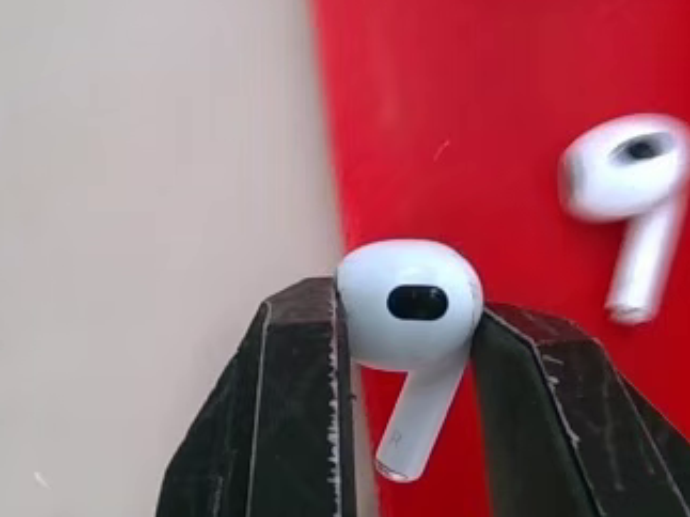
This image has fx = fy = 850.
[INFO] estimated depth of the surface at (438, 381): 10.5 cm
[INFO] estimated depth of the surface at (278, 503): 6.2 cm
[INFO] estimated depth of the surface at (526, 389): 7.8 cm
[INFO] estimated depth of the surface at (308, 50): 13.5 cm
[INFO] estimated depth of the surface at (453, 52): 13.7 cm
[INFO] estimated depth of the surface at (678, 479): 6.6 cm
